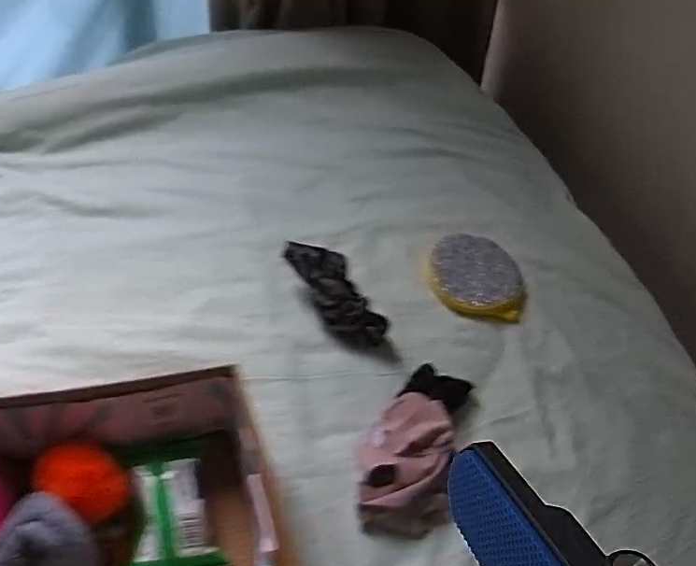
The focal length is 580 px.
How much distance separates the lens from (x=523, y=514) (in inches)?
3.60

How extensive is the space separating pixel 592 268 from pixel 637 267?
241mm

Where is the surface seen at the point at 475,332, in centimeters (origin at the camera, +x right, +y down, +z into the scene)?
(13.2, 4.9, 57.9)

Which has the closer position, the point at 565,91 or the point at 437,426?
the point at 437,426

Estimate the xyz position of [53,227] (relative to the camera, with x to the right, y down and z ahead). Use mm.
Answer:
(-329, -65, 586)

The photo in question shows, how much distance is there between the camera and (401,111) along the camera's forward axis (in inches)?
31.43

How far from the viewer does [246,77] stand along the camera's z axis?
76.8 cm

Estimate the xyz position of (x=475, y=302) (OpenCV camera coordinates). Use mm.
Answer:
(132, 19, 584)

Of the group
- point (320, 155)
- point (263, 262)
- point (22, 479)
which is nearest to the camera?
point (22, 479)

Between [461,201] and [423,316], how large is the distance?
19.1 centimetres

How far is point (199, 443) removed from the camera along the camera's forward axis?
1.428 feet

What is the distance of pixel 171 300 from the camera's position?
551 mm

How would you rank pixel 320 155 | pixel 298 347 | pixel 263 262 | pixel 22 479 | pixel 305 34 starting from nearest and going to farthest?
pixel 22 479 < pixel 298 347 < pixel 263 262 < pixel 320 155 < pixel 305 34

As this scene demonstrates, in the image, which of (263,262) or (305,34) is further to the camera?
(305,34)

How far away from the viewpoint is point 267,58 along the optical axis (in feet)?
2.611

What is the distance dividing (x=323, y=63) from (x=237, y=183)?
0.272 meters

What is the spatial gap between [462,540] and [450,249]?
307mm

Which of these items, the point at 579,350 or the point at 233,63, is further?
the point at 233,63

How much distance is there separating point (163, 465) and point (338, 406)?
0.545 ft

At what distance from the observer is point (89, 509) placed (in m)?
0.361

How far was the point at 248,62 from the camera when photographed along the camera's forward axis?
30.83 inches

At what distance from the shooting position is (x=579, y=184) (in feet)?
3.036

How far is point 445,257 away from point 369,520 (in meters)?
0.294
